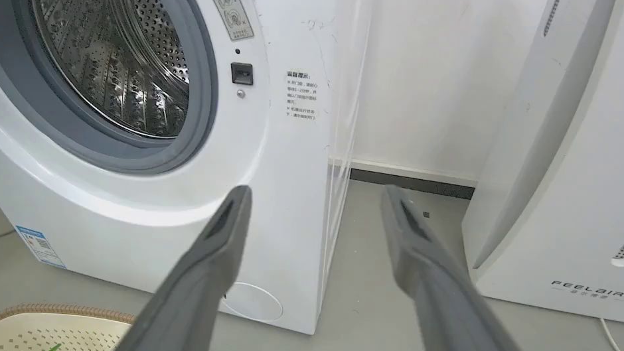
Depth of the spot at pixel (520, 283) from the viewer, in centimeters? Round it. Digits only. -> 62
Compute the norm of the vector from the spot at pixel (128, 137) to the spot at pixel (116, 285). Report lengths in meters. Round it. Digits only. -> 0.35
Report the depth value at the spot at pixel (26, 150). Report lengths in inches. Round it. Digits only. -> 20
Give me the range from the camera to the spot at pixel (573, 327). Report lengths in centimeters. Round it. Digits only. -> 63
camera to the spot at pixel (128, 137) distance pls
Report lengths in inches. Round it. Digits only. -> 21
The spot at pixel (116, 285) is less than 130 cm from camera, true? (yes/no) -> Yes
